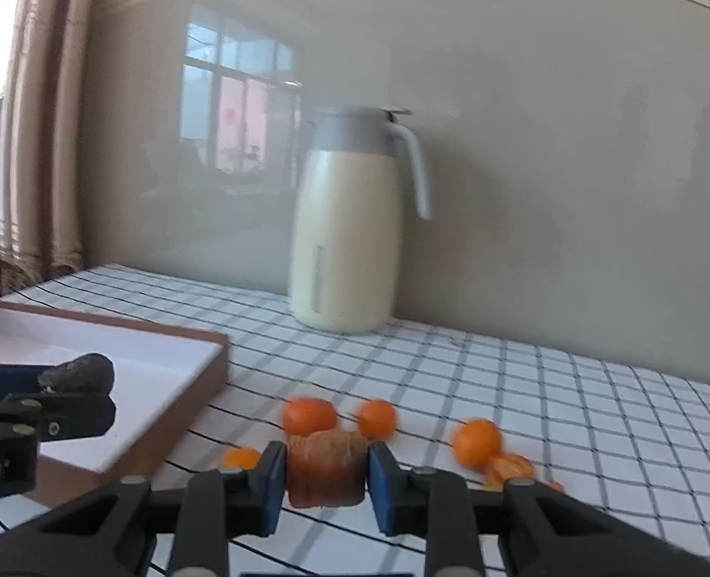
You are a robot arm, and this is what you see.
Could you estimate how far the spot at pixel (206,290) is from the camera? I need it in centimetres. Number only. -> 66.7
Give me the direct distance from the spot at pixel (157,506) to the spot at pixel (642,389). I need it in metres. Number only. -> 0.555
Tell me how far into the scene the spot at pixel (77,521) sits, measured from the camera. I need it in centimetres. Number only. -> 6.4
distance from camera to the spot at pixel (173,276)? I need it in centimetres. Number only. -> 76.7
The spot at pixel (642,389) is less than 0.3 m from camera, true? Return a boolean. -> false
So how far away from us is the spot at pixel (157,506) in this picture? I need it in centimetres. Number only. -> 7.7
